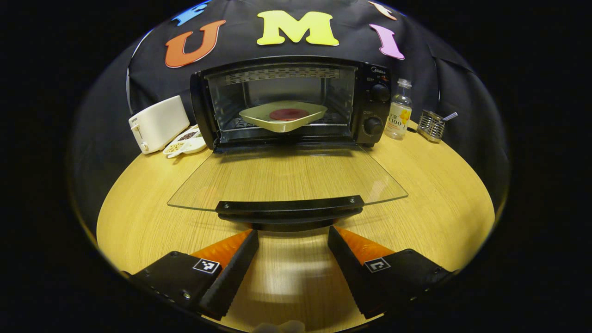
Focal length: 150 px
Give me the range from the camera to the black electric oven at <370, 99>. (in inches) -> Depth: 7.2 inches.
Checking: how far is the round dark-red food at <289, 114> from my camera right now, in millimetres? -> Looks like 262 millimetres.
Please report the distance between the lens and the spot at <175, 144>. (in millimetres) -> It's roughly 289 millimetres from the lens.
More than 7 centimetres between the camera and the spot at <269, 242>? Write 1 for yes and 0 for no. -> 1
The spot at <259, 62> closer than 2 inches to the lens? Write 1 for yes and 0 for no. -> 0
